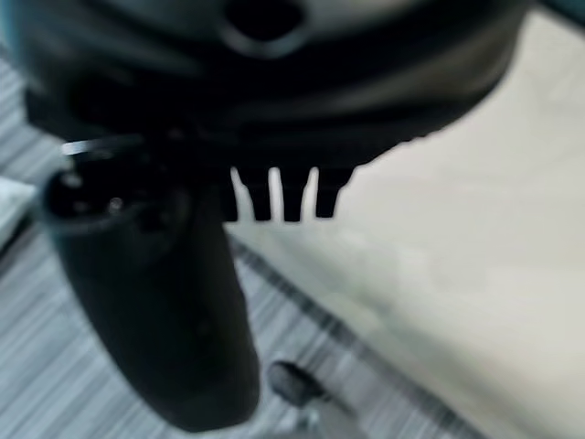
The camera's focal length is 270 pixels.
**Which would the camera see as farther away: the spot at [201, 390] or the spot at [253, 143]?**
the spot at [201, 390]

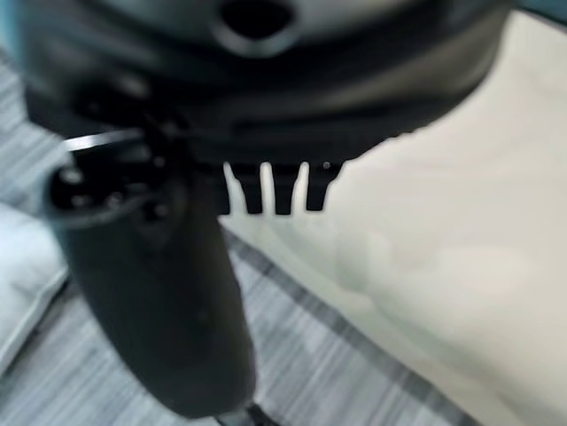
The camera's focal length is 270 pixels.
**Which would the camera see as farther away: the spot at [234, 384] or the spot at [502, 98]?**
the spot at [502, 98]

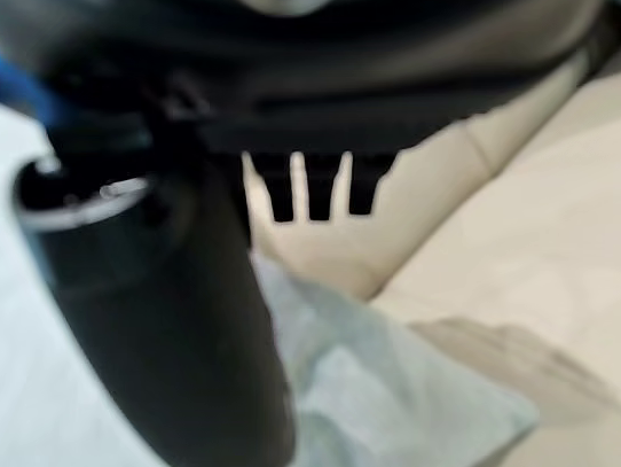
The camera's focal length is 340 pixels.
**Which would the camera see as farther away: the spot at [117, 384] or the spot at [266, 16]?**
the spot at [117, 384]

